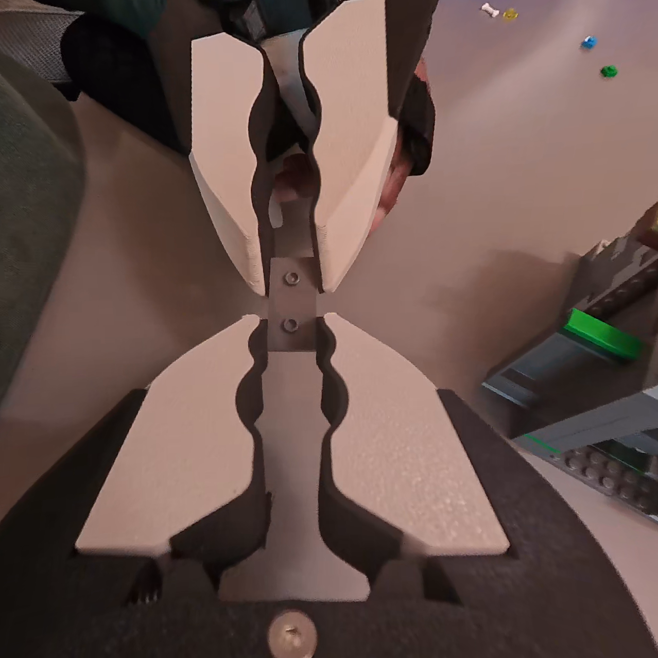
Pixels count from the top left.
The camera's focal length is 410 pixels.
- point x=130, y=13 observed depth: 0.251 m
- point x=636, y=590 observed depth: 0.187 m
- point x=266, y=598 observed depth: 0.165 m
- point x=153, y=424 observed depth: 0.081 m
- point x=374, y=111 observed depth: 0.132 m
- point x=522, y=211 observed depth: 0.276 m
